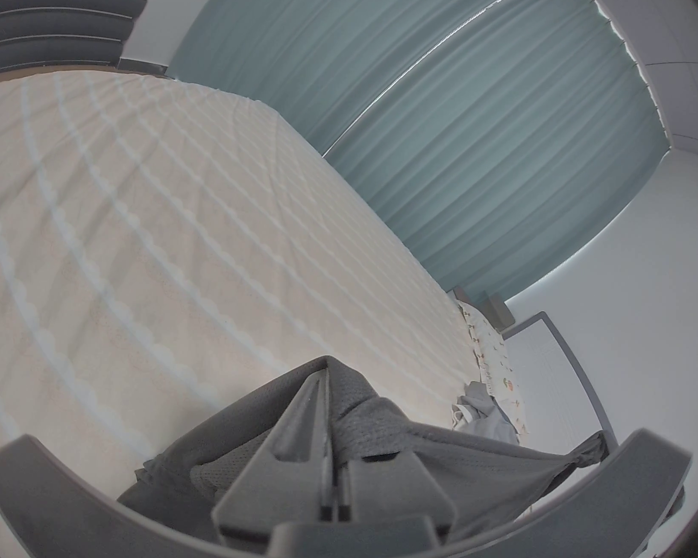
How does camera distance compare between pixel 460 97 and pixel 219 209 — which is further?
pixel 460 97

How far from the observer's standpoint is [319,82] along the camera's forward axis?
3.459 ft

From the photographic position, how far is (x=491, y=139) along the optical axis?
1054mm

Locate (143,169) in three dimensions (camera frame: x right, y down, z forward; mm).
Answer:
(-302, -157, 221)

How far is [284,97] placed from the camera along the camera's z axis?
113.0 cm

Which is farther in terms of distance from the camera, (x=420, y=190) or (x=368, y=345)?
(x=420, y=190)

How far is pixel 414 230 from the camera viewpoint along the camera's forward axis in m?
1.45

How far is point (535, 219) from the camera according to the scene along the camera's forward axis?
123.4cm

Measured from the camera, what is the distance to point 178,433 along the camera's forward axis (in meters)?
0.14

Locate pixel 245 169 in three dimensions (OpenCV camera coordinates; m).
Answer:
(-0.231, -0.245, 0.432)

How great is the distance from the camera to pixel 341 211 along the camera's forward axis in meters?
0.73

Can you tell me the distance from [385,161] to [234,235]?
1.22 m

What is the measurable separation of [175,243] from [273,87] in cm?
152.6

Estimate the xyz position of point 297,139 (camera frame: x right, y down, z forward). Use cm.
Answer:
(-22.8, -63.4, 87.6)

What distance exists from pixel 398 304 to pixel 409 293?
140 mm

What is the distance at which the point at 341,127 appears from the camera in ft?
3.90

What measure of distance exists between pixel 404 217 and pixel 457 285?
0.68 metres

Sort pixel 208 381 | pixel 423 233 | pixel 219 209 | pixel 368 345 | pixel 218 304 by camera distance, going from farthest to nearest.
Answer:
pixel 423 233 → pixel 368 345 → pixel 219 209 → pixel 218 304 → pixel 208 381

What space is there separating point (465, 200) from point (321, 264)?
1247mm

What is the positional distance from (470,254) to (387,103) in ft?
3.71

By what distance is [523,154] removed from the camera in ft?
3.43

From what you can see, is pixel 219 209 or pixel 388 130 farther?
pixel 388 130

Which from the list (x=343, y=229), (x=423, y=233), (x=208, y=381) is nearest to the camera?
(x=208, y=381)
